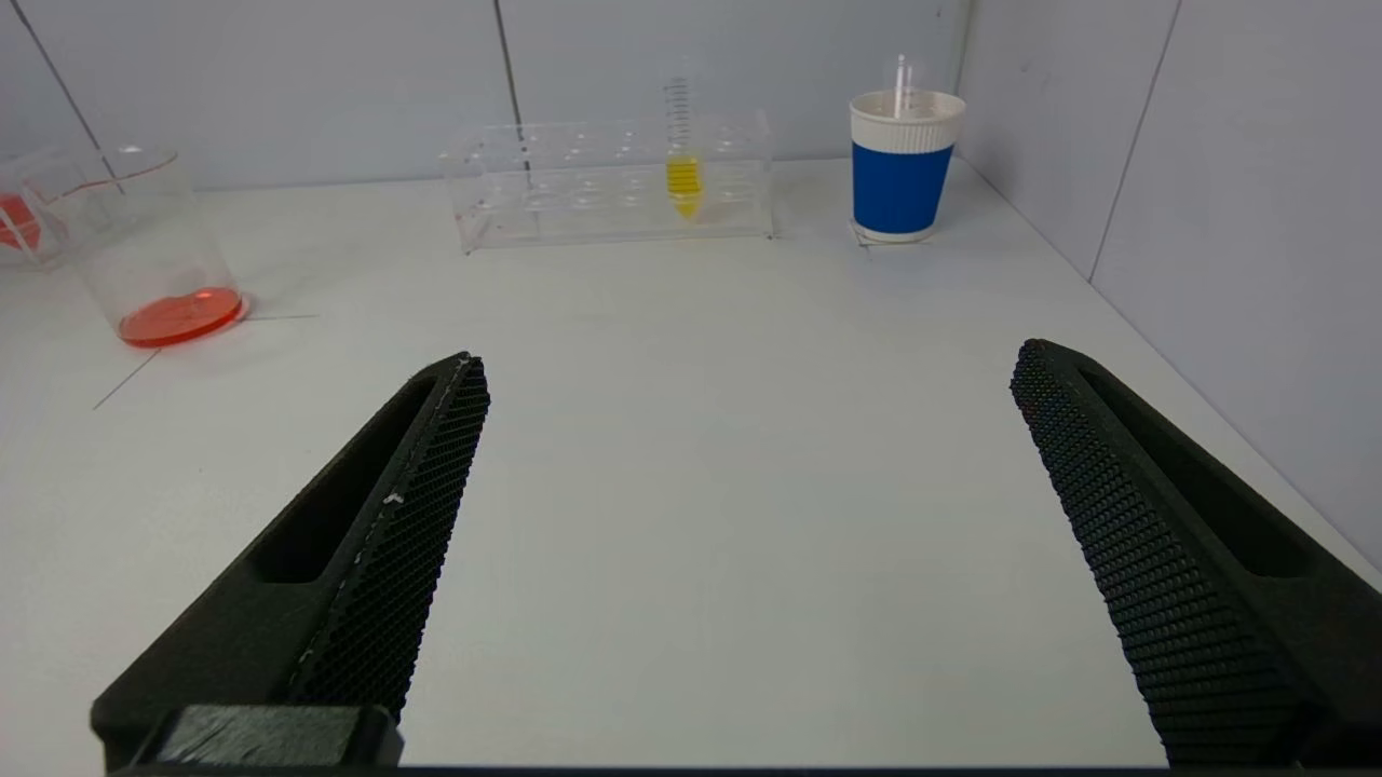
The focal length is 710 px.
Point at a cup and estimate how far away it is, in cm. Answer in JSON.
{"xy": [904, 131], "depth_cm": 45.5}
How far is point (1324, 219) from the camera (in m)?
0.286
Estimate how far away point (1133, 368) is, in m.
0.378
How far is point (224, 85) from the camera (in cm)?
62.3
